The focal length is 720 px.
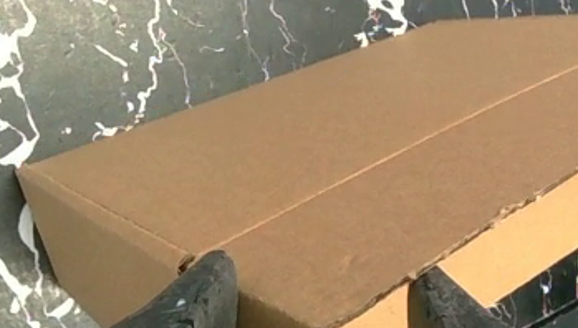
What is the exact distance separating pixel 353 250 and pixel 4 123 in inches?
8.93

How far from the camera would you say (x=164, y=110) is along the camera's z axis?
1.192ft

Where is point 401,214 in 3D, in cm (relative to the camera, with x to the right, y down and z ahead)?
(2.6, 1.2, 16.5)

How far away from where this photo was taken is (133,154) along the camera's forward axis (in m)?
0.293

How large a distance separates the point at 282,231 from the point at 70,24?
0.210m

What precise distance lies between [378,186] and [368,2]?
0.843 feet

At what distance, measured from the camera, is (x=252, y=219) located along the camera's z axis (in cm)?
18.3

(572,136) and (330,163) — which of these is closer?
(572,136)

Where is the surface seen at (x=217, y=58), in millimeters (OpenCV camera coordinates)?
(-36, -55, 376)

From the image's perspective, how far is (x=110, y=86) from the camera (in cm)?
34.8

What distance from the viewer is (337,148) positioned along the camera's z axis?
0.231 m

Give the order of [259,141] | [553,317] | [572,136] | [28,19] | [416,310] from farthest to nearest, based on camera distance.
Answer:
[553,317] > [28,19] > [259,141] > [572,136] > [416,310]

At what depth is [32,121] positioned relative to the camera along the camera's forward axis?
1.089 feet

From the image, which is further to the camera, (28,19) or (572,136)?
(28,19)

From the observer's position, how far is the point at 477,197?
6.42 inches

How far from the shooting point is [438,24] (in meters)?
0.434

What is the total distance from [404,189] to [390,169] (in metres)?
0.016

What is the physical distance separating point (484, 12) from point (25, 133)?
298 mm

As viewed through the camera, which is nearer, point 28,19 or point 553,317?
point 28,19

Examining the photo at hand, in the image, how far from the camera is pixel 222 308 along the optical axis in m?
0.118

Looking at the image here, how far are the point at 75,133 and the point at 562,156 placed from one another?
23.6 cm

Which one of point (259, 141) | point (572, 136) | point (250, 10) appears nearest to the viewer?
point (572, 136)

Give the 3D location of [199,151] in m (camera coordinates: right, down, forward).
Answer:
(-0.033, -0.005, 0.270)
